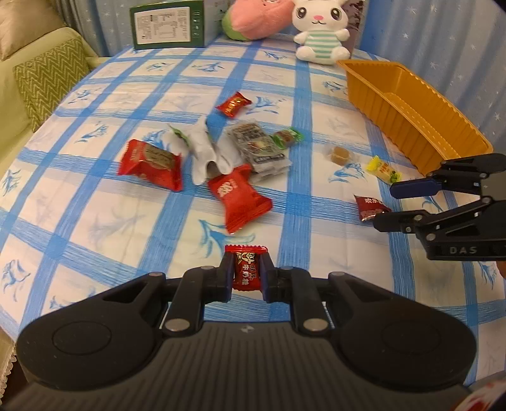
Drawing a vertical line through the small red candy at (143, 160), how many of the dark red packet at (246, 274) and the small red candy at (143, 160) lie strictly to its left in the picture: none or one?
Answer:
None.
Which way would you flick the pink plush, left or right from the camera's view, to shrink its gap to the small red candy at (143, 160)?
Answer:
Left.
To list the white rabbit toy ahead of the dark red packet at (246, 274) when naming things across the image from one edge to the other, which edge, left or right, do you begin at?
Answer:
Right.
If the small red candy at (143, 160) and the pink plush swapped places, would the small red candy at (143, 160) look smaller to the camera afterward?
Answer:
Yes.
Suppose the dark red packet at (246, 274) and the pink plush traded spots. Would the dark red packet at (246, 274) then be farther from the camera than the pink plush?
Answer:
Yes.
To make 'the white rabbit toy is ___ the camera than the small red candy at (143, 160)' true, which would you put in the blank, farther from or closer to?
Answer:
Farther from.
